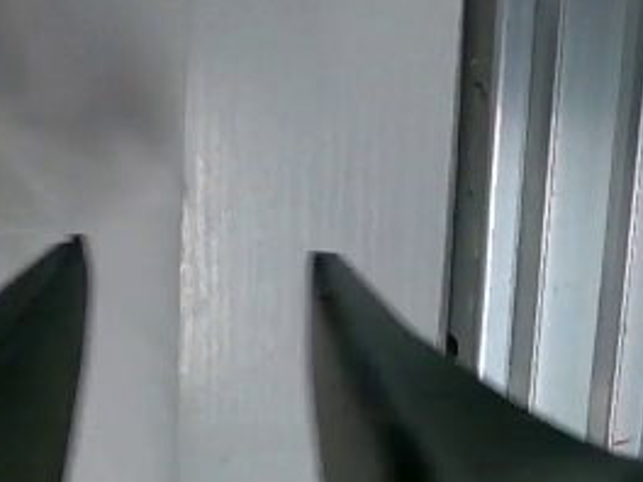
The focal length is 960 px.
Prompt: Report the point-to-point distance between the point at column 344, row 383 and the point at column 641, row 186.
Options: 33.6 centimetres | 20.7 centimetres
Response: 20.7 centimetres

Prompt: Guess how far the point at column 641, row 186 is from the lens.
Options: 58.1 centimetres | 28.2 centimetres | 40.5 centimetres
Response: 28.2 centimetres

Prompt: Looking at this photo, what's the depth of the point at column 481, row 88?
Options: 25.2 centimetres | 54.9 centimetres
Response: 25.2 centimetres

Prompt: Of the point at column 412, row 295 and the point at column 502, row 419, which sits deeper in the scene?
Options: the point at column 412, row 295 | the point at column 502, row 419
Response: the point at column 412, row 295

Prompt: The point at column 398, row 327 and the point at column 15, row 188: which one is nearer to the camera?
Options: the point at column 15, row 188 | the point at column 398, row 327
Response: the point at column 398, row 327

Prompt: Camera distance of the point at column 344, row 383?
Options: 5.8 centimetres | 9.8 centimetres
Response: 9.8 centimetres

